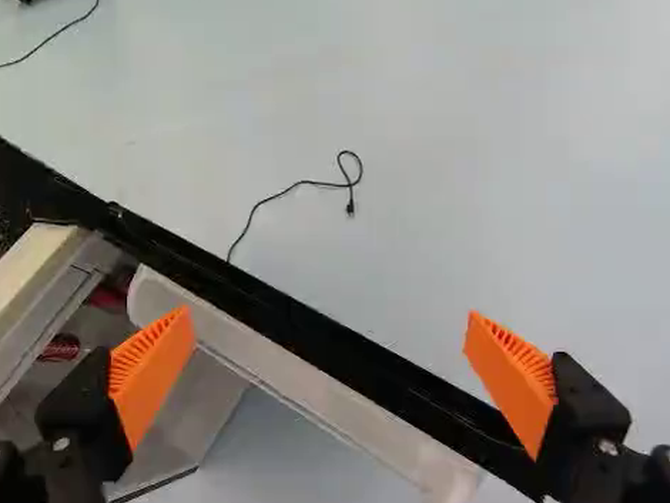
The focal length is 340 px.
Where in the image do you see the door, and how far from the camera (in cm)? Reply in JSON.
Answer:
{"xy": [334, 348], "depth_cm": 28.1}

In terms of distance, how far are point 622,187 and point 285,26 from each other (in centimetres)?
162.6

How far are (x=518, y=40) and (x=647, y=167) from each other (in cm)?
76.1

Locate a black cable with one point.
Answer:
(292, 188)

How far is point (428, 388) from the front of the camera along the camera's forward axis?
264 millimetres

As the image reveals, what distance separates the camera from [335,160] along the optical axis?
1.326 metres

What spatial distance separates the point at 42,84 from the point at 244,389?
1.956 metres

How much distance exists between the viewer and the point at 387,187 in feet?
4.101

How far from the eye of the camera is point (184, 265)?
0.328 metres

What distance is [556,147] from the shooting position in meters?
1.236

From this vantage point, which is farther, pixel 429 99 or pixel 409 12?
pixel 409 12

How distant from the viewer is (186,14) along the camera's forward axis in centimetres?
183.2

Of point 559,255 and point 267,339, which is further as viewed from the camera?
point 559,255

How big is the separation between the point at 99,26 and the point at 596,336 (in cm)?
275.8

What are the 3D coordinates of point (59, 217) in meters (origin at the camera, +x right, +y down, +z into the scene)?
(-0.284, -0.035, 0.348)

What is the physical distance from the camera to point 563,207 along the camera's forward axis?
1143 millimetres

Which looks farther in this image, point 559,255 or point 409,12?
point 409,12

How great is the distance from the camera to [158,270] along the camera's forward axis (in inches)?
13.46

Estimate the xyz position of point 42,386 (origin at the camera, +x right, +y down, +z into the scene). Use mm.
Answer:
(-643, 298, 746)
